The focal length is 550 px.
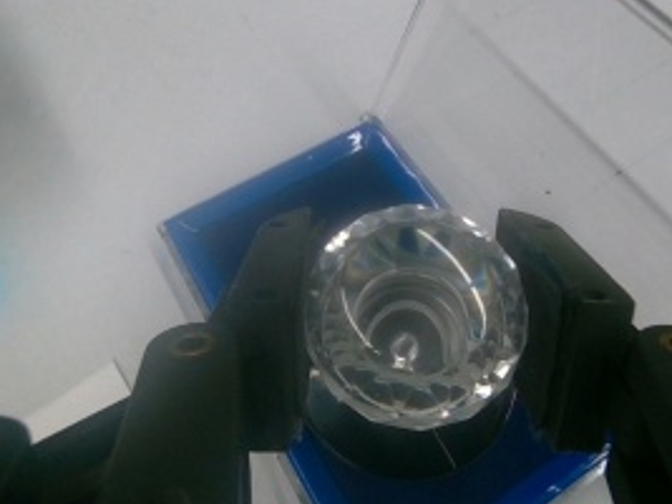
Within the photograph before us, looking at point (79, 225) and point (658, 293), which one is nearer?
point (658, 293)

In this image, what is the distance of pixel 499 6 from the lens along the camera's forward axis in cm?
24.7

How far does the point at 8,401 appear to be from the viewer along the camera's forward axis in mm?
177

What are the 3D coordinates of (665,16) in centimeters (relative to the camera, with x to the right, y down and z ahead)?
(15.2, -10.9, 24.2)

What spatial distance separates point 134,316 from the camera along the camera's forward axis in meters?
0.188

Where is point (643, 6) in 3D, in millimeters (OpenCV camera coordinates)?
(144, -115, 245)

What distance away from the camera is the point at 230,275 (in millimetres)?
177

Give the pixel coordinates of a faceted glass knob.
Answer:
(408, 316)

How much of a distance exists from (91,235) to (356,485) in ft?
0.420

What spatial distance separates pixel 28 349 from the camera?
0.605ft

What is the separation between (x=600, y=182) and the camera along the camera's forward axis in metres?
0.204

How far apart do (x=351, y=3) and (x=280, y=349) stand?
8.55 inches

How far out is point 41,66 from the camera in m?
0.240

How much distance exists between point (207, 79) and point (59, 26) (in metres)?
0.078

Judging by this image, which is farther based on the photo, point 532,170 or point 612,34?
point 612,34

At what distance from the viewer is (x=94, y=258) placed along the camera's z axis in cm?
19.8

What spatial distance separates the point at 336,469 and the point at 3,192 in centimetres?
16.2

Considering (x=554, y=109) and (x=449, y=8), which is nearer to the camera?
(x=554, y=109)
